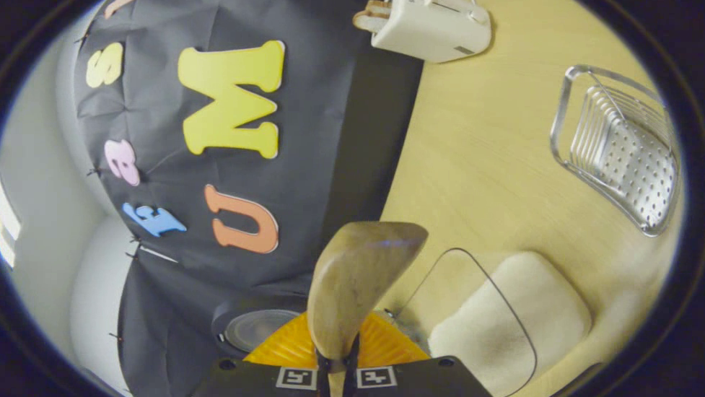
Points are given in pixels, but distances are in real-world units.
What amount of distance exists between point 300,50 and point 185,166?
0.527 meters

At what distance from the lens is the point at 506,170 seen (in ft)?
0.918

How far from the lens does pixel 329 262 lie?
0.081 m

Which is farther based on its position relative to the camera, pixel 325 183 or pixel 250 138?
pixel 325 183

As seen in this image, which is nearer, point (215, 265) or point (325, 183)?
point (325, 183)

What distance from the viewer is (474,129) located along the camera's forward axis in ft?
1.152

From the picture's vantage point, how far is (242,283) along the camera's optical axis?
3.233 ft

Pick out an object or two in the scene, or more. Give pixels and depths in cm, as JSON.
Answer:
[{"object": "wooden spoon", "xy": [352, 285], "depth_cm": 8.1}]

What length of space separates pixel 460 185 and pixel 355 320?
14.28 inches

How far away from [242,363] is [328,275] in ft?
0.175

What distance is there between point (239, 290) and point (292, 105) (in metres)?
0.976

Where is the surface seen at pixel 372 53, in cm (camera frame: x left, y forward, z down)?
(-5.7, 46.4, -39.3)

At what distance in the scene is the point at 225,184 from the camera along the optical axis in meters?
0.680

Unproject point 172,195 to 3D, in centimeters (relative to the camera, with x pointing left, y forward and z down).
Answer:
(65.7, 68.7, -2.9)

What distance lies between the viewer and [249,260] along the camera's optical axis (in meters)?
0.924

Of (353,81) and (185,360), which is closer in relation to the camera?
(353,81)

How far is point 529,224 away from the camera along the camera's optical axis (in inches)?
8.93

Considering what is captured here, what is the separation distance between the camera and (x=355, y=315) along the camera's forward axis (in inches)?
3.27
